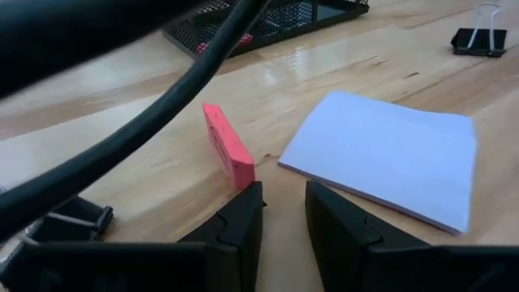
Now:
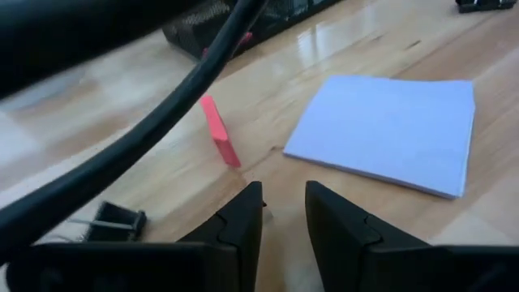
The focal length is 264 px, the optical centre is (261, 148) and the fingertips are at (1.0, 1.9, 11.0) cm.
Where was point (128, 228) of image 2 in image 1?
[90, 225]
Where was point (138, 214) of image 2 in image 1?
[104, 210]
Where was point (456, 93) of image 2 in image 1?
[456, 126]
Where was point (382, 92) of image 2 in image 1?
[385, 116]
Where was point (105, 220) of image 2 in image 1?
[62, 213]
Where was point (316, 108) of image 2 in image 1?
[316, 121]
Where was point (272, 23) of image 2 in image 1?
[272, 31]
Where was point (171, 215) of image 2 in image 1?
[145, 215]
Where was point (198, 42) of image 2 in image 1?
[196, 33]
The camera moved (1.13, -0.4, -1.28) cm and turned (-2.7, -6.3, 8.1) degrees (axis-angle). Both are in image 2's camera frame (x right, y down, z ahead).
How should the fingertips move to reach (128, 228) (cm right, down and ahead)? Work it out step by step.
In image 1: (90, 225)
Lens distortion: small
Without the rotation = (90, 225) rotated by (2.7, 6.3, -8.1) degrees = (141, 227)
Shift in x = 141 - 128 = 13 px
Pixels from centre = 141 - 261 = -120 px
Depth = (focal length × move right - pixels from centre × move ahead) / shift = (264 × 1.13 - (-120) × (-1.28)) / 13 = (298.32 - 153.6) / 13 = 144.72 / 13 = 11.1 cm
Right of the camera = (x - centre x) × depth / focal length = (128 - 261) × 11.1 / 264 = -5.6 cm
Down from the camera = (y - centre y) × depth / focal length = (228 - 148) × 11.1 / 264 = 3.4 cm
From the fingertips = (right, down, depth) - fingertips = (-5.6, 3.4, 11.1) - (1.0, 1.9, 11.0) = (-6.6, 1.5, 0.1) cm
Between the fingers? no
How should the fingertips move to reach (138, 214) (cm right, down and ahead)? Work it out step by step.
In image 1: (104, 210)
Lens distortion: small
Without the rotation = (104, 210) rotated by (2.7, 6.3, -8.1) degrees = (151, 212)
Shift in x = 151 - 138 = 13 px
Pixels from centre = 151 - 261 = -110 px
Depth = (focal length × move right - pixels from centre × move ahead) / shift = (264 × 1.13 - (-110) × (-1.28)) / 13 = (298.32 - 140.8) / 13 = 157.52 / 13 = 12.1 cm
Right of the camera = (x - centre x) × depth / focal length = (138 - 261) × 12.1 / 264 = -5.6 cm
Down from the camera = (y - centre y) × depth / focal length = (214 - 148) × 12.1 / 264 = 3.0 cm
From the fingertips = (right, down, depth) - fingertips = (-5.6, 3.0, 12.1) - (1.0, 1.9, 11.0) = (-6.6, 1.1, 1.1) cm
Between the fingers? no
